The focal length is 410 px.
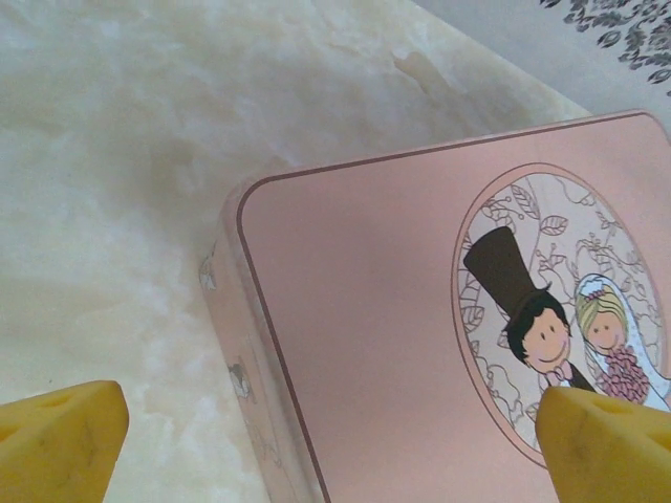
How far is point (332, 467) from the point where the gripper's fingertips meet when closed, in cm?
2.8

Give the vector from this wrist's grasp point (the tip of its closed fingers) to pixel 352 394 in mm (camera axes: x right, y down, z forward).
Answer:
(6, 5, 23)

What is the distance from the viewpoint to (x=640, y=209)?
0.194 m

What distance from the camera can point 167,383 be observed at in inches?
6.93

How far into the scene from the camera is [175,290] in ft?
0.611

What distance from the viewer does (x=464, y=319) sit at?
139mm

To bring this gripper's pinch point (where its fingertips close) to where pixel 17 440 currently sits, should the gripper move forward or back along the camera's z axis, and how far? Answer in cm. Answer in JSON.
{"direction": "back", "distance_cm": 2.8}

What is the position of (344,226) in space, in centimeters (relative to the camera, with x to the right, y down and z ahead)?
(0.5, -0.9, 12.8)

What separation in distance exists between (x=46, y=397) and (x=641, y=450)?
0.355 ft

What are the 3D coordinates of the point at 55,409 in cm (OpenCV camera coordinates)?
(-5.1, 2.9, 7.6)

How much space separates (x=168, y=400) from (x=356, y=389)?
98 millimetres

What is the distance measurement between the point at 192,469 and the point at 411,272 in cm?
12.5

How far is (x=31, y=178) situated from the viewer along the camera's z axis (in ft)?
0.570

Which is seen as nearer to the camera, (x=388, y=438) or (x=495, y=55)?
(x=388, y=438)

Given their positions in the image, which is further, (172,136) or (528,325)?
(172,136)

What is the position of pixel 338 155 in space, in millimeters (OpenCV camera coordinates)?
(6, -57, 237)

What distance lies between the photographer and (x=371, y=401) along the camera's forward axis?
11.9cm

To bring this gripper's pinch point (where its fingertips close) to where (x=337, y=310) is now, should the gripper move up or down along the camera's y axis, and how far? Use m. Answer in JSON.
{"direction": "up", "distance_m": 0.018}

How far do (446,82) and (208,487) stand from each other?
281 mm

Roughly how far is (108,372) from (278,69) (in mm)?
179

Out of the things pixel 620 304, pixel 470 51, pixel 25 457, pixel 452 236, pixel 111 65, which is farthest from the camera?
pixel 470 51

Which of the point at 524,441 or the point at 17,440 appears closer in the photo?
the point at 17,440

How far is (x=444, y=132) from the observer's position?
27.5 centimetres

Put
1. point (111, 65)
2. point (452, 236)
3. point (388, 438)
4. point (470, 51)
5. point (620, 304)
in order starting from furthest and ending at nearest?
1. point (470, 51)
2. point (111, 65)
3. point (620, 304)
4. point (452, 236)
5. point (388, 438)

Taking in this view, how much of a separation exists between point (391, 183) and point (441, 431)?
3.18 inches

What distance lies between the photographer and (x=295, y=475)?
0.355ft

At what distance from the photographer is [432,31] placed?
29.4 centimetres
